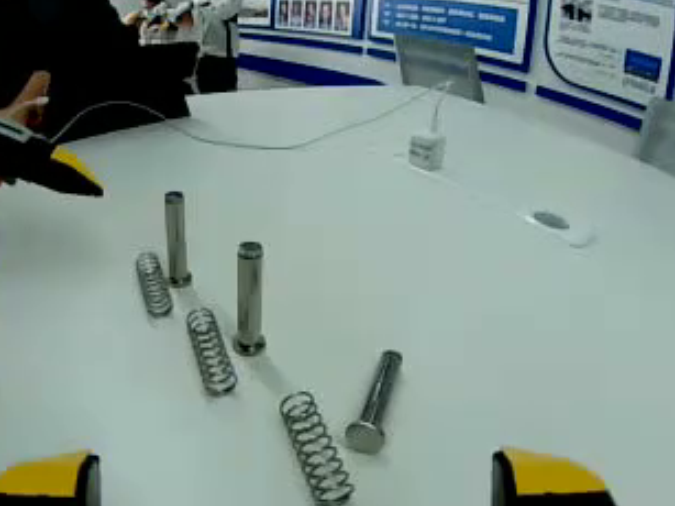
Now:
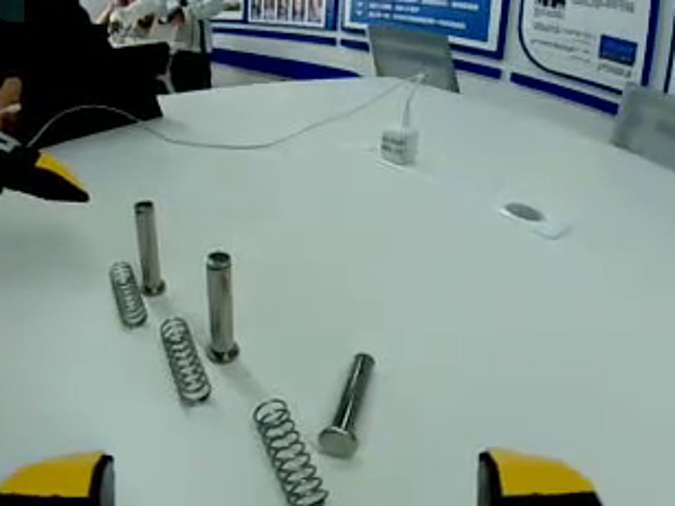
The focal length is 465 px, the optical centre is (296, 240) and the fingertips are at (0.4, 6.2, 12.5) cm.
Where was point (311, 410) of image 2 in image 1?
[337, 404]
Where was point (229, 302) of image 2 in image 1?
[258, 294]
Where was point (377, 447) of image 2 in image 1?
[403, 443]
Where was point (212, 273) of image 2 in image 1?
[243, 263]
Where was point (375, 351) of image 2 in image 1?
[403, 349]
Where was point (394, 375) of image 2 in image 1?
[420, 372]
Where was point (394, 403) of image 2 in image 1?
[421, 400]
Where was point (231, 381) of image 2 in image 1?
[257, 373]
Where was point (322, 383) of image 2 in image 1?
[349, 379]
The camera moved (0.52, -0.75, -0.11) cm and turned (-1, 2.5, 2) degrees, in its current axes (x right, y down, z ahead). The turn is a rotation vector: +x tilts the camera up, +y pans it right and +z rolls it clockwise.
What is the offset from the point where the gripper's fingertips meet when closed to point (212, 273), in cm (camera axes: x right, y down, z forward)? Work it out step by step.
Same point in image 1: (243, 263)
Lens distortion: small
Corrected for the turn = (243, 263) rotated by (1, -2.5, -2) degrees = (223, 257)
Shift in y = 257 - 273 = -16 px
Pixels from centre = 257 - 240 = 17 px
Depth = (focal length * move down - pixels from centre * move ahead) / shift = (465 * (-0.75) - 17 * (-0.11)) / (-16) = (-348.75 - (-1.87)) / (-16) = -346.88 / (-16) = 21.7 cm
Right of the camera = (x - centre x) * depth / focal length = (212 - 296) * 21.7 / 465 = -3.9 cm
Down from the camera = (y - centre y) * depth / focal length = (273 - 240) * 21.7 / 465 = 1.5 cm
Offset = (right, down, depth) - fingertips = (-3.9, 1.5, 21.7) - (0.4, 6.2, 12.5) = (-4.3, -4.7, 9.2) cm
Between the fingers? no
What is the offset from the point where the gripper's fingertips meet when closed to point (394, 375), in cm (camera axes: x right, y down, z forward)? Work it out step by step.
Same point in image 1: (420, 372)
Lens distortion: too large to triangulate
Depth by eye ~ 22.9 cm
Right of the camera ~ 5.0 cm
Down from the camera ~ 6.9 cm
Offset = (right, down, depth) - fingertips = (5.0, 6.9, 22.9) - (0.4, 6.2, 12.5) = (4.6, 0.7, 10.4) cm
Between the fingers? no
